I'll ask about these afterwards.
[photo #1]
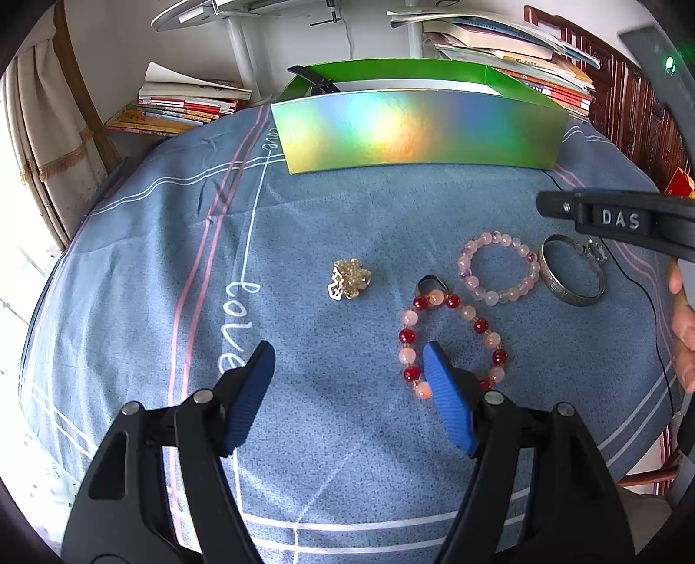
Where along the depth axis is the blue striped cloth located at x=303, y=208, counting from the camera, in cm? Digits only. 20.3
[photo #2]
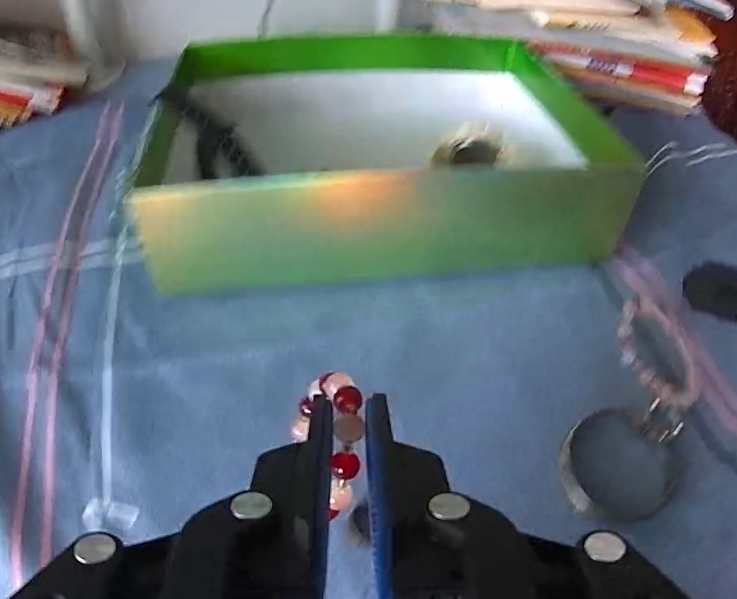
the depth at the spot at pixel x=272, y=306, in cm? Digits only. 26.5
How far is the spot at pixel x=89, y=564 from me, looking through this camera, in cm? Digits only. 6.1
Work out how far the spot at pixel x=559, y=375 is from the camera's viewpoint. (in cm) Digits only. 24.2
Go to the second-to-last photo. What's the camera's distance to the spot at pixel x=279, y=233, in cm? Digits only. 18.8
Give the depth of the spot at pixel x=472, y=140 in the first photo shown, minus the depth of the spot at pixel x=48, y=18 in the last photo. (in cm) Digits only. -24.6
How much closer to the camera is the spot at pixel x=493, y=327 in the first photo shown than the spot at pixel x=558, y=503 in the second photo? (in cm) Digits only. 7.1
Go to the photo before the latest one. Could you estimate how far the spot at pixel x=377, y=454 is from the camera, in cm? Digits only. 9.8
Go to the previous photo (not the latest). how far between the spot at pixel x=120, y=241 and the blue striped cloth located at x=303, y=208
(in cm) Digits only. 23.2
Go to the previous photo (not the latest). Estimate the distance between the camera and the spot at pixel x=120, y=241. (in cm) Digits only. 22.5
